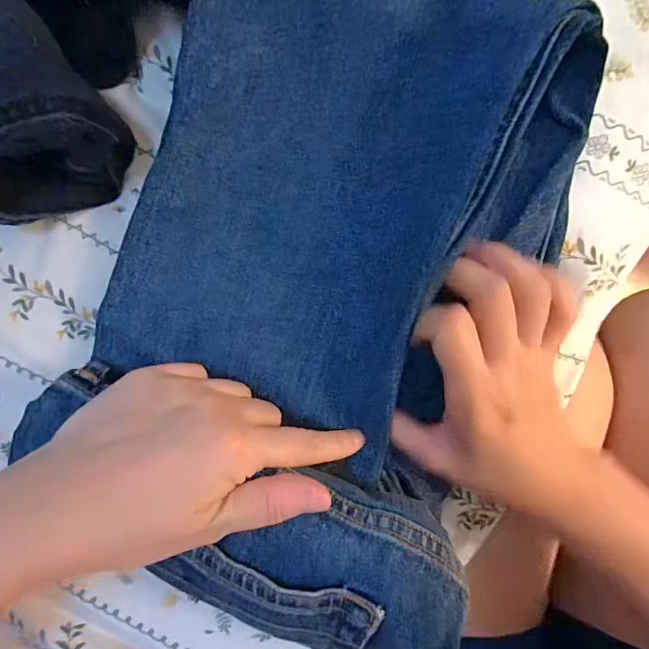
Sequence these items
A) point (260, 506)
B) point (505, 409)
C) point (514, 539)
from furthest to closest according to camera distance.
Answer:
point (514, 539)
point (505, 409)
point (260, 506)

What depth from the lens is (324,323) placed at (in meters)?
0.246

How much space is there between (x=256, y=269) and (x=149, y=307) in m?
0.063

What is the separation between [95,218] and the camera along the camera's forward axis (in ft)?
0.872

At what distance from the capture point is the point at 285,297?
0.823 feet

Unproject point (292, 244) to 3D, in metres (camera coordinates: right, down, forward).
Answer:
(-0.019, -0.044, 0.252)

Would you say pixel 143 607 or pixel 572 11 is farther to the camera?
pixel 143 607

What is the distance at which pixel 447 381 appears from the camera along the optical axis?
0.217 metres

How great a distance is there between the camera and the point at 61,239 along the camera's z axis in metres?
0.263

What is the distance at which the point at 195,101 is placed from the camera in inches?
9.40

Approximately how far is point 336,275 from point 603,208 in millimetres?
153

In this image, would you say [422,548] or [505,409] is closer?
[422,548]

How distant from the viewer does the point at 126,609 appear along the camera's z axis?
0.814 ft

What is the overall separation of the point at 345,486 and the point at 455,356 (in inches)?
3.24

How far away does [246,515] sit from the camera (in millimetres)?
184

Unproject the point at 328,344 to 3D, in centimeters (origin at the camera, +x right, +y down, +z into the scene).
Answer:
(0.2, 1.1, 24.4)

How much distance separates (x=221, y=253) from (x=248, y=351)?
0.058 meters

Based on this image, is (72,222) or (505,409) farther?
(72,222)

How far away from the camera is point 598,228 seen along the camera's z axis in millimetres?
255

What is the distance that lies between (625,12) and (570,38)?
0.250 feet

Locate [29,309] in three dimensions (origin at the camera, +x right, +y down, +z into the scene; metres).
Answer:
(-0.178, -0.008, 0.265)

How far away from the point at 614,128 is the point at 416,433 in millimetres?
194

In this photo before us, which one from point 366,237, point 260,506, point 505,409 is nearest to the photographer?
point 260,506
